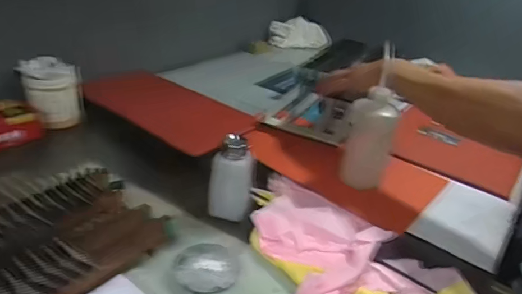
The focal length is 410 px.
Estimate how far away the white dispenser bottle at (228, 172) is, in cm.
61.3
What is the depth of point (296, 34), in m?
1.40
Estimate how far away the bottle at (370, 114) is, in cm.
66.7
